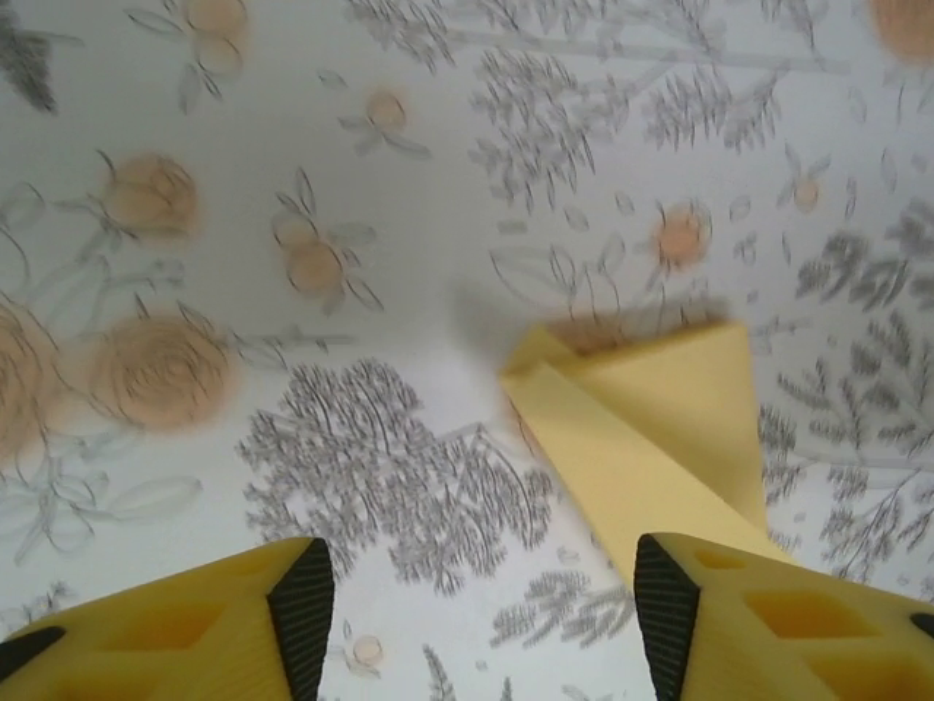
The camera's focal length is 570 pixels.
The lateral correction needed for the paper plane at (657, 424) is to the right.
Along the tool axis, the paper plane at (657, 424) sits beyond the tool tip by 6.0 centimetres.
